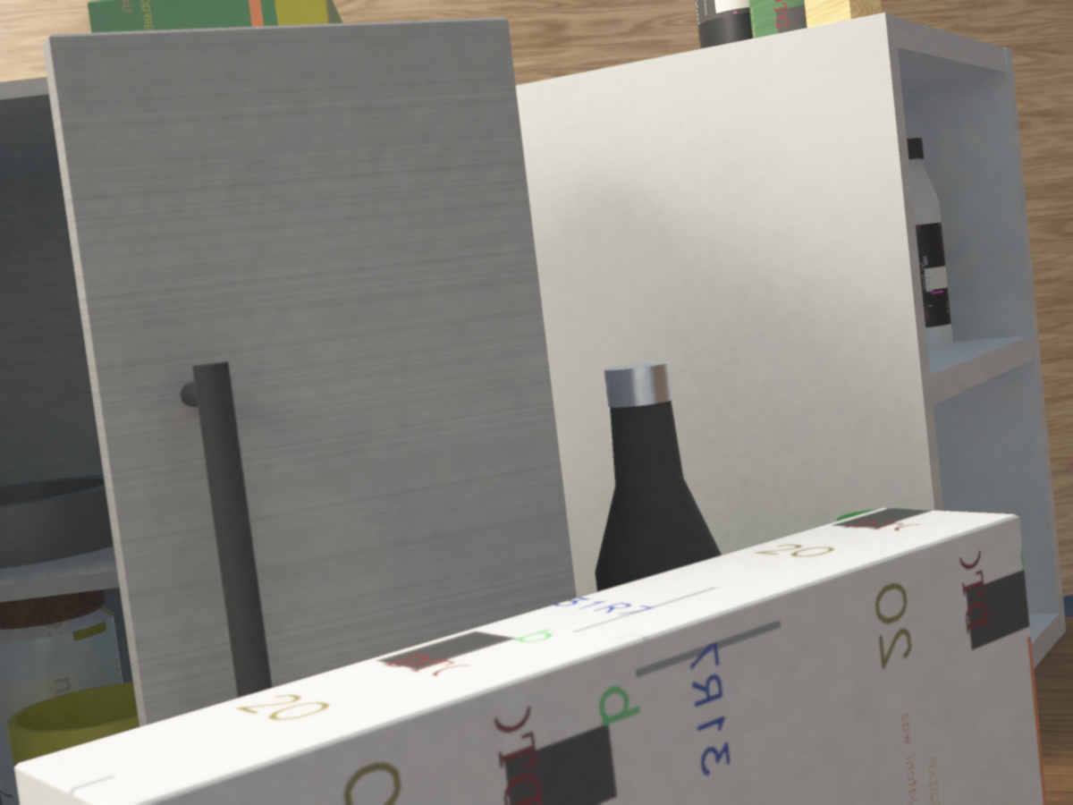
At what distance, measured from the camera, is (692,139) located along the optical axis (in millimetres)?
833

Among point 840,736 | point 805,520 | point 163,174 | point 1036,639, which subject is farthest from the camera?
point 1036,639

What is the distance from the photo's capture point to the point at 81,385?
813mm

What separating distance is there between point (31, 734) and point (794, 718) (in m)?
0.345

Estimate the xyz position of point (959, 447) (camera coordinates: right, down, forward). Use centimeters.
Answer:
(28.6, 3.1, 103.3)

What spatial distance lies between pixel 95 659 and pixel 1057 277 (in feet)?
12.848

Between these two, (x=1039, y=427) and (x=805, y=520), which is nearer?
(x=805, y=520)

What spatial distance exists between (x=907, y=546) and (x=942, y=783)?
7.0cm

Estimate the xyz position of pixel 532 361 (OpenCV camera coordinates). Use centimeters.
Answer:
(-0.1, -1.5, 54.7)

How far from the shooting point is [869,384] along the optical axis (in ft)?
2.625

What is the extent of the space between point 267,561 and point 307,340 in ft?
0.245

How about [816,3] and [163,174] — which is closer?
[163,174]

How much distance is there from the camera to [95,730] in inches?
23.95

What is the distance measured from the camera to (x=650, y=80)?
841 millimetres

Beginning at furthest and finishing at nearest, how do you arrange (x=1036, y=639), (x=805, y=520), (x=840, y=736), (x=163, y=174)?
(x=1036, y=639)
(x=805, y=520)
(x=163, y=174)
(x=840, y=736)

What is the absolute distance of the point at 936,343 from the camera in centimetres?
96.4

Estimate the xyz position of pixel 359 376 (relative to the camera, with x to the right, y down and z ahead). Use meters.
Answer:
(-0.060, -0.009, 0.520)

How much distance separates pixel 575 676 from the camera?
0.355 m

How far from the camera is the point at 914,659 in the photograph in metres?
0.435

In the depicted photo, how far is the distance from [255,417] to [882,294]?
39.9cm

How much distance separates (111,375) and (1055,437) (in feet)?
13.455

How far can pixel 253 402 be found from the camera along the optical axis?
504 millimetres
